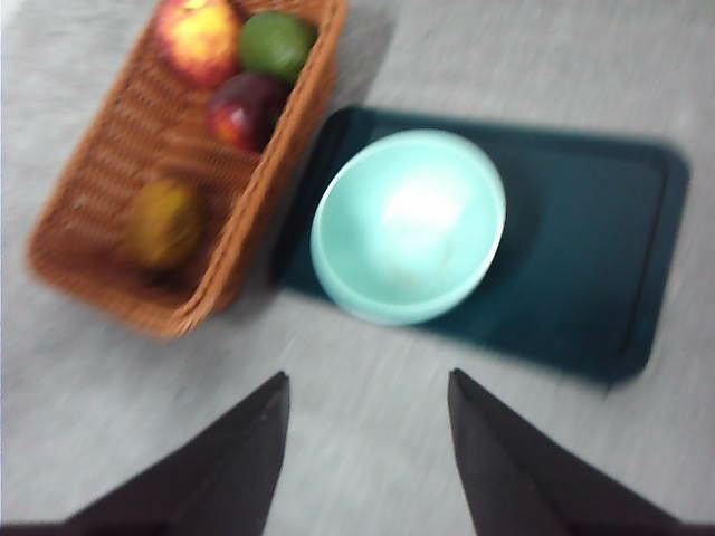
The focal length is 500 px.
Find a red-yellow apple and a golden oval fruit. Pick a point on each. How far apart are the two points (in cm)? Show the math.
Red-yellow apple: at (199, 37), depth ≈ 41.3 cm
Golden oval fruit: at (165, 223), depth ≈ 37.9 cm
Offset in the image plane ≈ 15.6 cm
Depth offset = 41.3 − 37.9 = 3.4 cm
Distance = √(offset in the image plane² + depth offset²) = √(15.6² + 3.4²) = 16.0 cm
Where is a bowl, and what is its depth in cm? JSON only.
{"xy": [408, 223], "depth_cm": 36.4}
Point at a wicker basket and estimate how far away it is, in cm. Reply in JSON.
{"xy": [264, 179], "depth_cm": 35.9}
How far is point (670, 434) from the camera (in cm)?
28.2
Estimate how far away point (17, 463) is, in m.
0.41
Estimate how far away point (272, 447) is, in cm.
10.5
